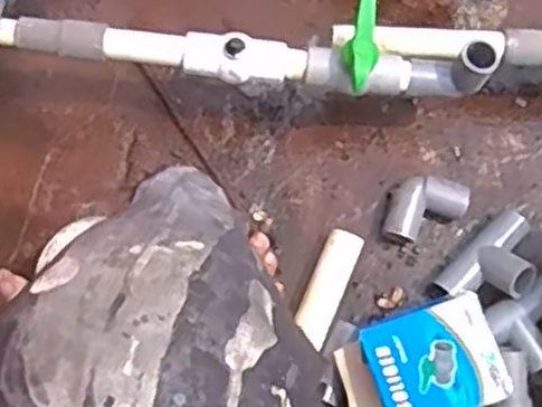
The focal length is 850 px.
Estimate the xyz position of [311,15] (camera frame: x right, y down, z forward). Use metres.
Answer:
(0.042, -0.194, 0.874)

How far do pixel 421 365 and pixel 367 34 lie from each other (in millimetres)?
278

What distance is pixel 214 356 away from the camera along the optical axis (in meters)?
0.280

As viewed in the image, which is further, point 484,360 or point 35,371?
point 484,360

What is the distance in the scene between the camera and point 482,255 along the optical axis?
2.521 feet

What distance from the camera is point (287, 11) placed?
879 millimetres

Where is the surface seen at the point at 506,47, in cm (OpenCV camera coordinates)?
(21.3, -14.1, 76.5)

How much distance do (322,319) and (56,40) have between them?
33.5cm

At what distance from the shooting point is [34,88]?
2.839 ft

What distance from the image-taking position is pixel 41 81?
2.842ft

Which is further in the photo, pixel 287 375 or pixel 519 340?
pixel 519 340

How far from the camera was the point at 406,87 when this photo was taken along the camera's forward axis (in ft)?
2.471

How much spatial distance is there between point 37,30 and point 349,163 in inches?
12.33

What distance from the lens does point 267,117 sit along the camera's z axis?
32.97 inches

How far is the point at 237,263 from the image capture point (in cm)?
31.3

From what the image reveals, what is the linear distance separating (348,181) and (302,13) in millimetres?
187

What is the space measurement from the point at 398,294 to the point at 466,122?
18.7 centimetres

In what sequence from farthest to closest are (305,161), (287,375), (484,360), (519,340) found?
(305,161)
(519,340)
(484,360)
(287,375)

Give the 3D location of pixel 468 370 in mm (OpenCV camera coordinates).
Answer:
(160, 135, 691)

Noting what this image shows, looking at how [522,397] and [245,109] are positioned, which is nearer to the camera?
[522,397]

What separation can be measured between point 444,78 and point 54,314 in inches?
21.20

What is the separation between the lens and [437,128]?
83.7 cm

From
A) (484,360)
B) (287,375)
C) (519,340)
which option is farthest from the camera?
(519,340)
